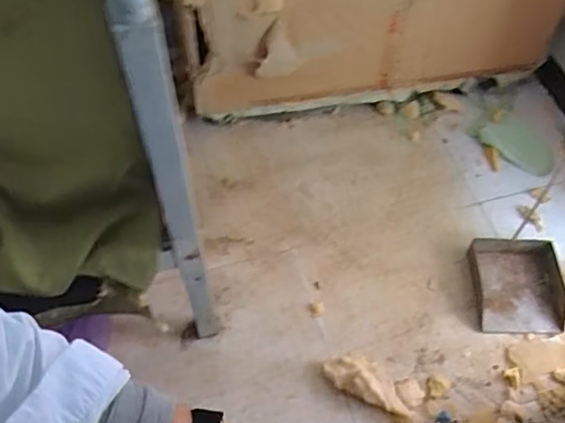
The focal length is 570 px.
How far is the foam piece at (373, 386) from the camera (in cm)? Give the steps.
Edges: (321, 367), (413, 413)
Real size: about 24.0 cm
Size in the image = sqrt((413 - 321)^2 + (413 - 367)^2) = 103 px
Distance from the camera = focal length * real size / size in the image = 570 * 24.0 / 103 = 132.8 cm
